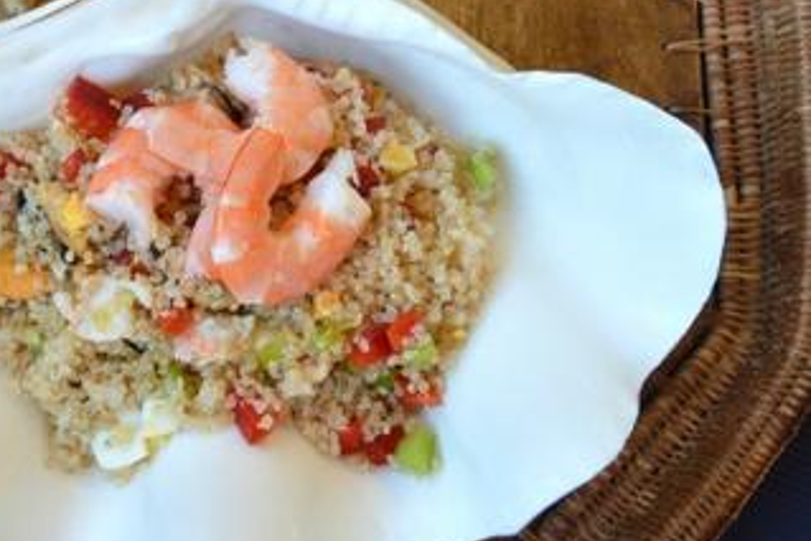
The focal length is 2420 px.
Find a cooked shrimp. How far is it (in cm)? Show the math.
Position in the image: (298, 234)
Edges: (240, 300), (336, 151)
Span in the image = sqrt((336 - 240)**2 + (300 - 151)**2) = 177 px
Actual span ~ 4.1 cm
Depth = focal length * actual span / span in the image = 2420 * 4.1 / 177 = 56.1 cm
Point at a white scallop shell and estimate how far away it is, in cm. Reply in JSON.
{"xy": [202, 491], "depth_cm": 57.1}
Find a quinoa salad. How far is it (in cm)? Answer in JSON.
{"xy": [222, 260], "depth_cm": 55.6}
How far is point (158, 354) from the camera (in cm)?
57.5
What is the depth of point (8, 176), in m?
0.582
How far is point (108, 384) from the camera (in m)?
0.576
